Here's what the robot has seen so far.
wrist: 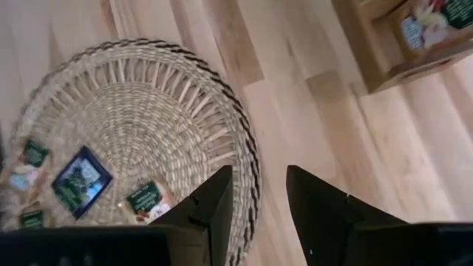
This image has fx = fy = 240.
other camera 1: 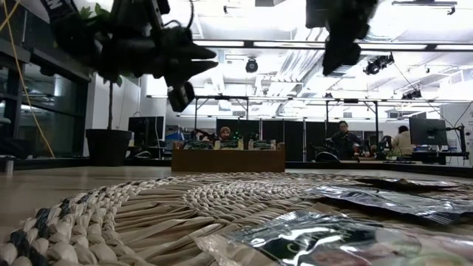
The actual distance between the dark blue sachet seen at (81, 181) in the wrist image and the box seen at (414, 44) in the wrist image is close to 421 mm.
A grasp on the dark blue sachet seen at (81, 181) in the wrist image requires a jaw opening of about 77 mm.
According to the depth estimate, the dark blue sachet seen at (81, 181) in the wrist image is 315 mm from the camera.
